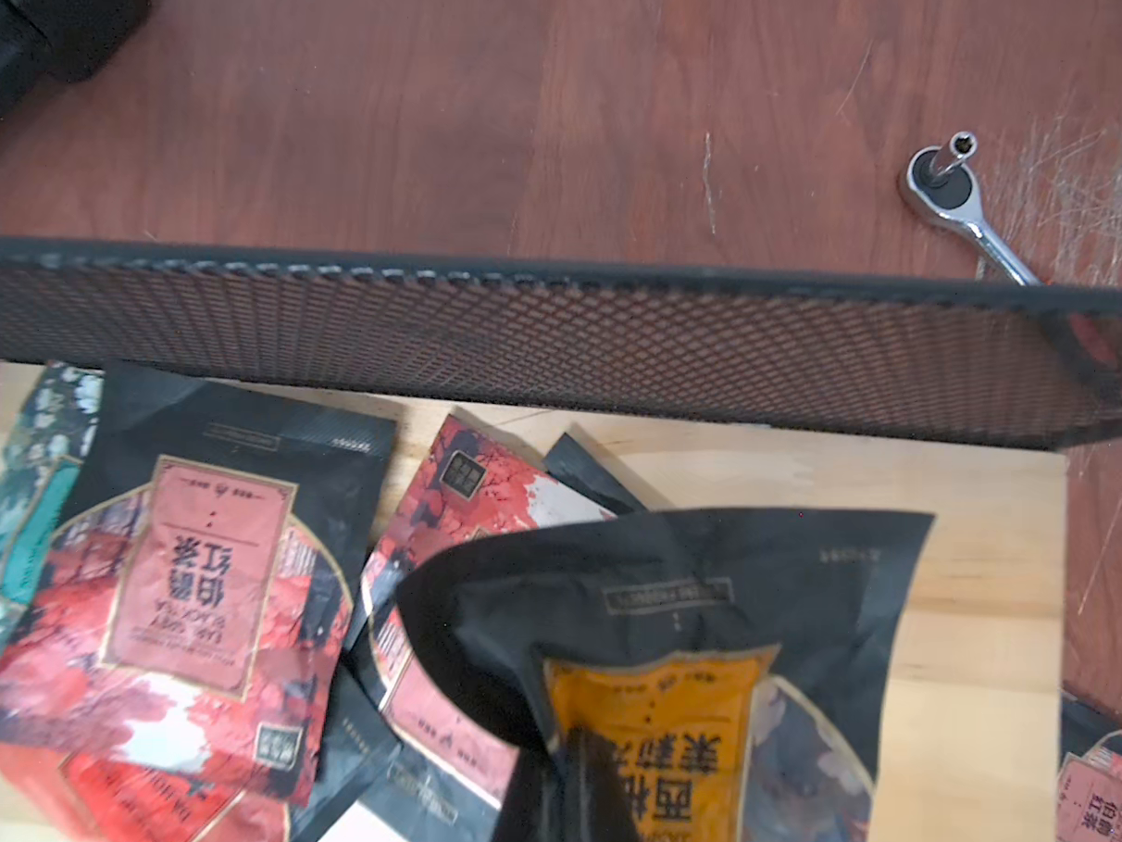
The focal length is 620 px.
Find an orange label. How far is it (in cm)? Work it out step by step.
Pixel: (185, 624)
Edges: (130, 556), (266, 591)
Size in the image = √((266 - 130)² + (591 - 556)²) = 140 px
True size ≈ 3.5 cm
Distance from the camera = focal length · true size / size in the image = 620 · 3.5 / 140 = 15.5 cm
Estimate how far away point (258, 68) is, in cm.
35.6
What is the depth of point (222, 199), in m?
0.351
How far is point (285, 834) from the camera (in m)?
0.153
